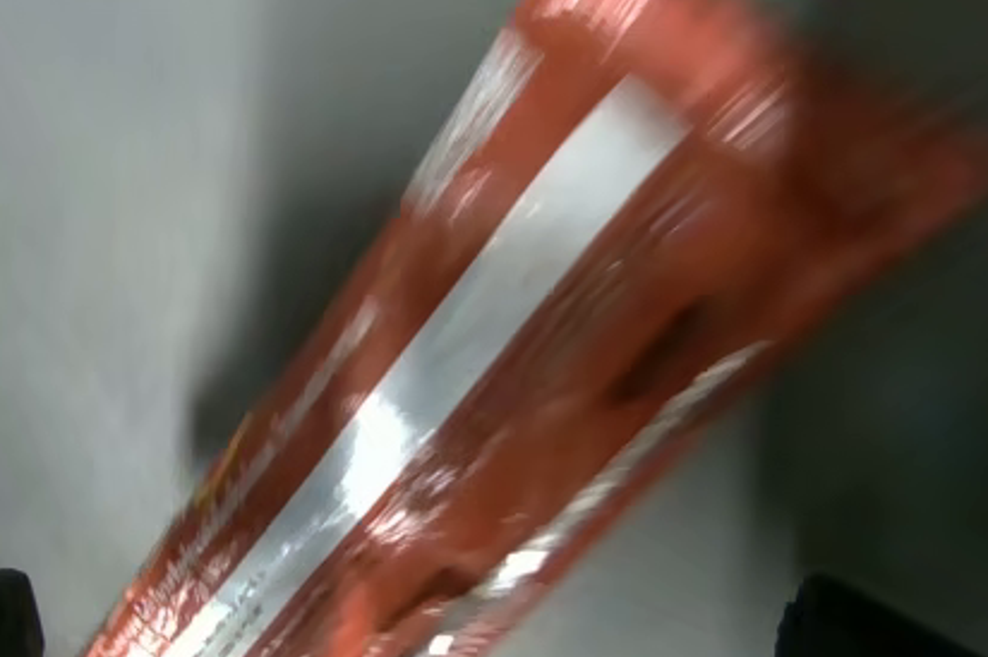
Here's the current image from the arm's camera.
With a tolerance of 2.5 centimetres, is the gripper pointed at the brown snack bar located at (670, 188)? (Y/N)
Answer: N
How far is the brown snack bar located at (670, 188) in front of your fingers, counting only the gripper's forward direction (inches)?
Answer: 0.7 inches
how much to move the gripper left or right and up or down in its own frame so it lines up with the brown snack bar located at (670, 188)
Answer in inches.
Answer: right 1.2 inches, up 1.9 inches
